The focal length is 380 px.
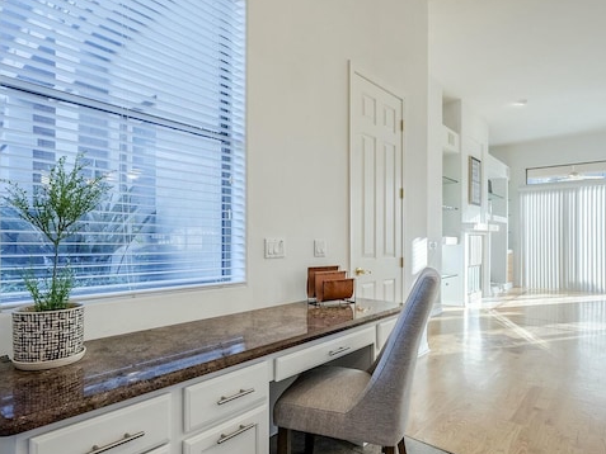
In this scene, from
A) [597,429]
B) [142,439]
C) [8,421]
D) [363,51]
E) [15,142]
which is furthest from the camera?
[363,51]

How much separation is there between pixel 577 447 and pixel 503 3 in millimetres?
3770

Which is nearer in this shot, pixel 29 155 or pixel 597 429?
pixel 29 155

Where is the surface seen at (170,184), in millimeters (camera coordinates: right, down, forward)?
(-593, -189, 1732)

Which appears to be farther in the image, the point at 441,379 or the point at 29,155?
the point at 441,379

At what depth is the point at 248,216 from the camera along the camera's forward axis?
78.3 inches

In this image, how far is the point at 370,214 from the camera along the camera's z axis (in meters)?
2.90

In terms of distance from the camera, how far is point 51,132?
1.39 meters

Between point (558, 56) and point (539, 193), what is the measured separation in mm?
4497

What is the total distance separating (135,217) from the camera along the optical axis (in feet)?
5.30

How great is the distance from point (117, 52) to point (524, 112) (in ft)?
23.2

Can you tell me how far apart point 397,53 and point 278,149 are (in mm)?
1782

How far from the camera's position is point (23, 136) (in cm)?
132

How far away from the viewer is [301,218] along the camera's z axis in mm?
2304

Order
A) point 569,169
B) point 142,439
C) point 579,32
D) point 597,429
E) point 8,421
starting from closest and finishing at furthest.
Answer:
point 8,421 < point 142,439 < point 597,429 < point 579,32 < point 569,169

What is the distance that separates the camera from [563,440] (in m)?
2.14

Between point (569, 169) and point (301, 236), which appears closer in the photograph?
point (301, 236)

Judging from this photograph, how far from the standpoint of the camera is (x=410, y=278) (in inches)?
134

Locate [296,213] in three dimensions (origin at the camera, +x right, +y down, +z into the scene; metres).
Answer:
(-0.04, -0.08, 2.27)

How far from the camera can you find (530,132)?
8.00 metres

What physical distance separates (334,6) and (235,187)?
1.51 m

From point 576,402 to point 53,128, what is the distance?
11.3ft

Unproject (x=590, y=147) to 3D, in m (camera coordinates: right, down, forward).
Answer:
(5.92, -1.63, 7.96)
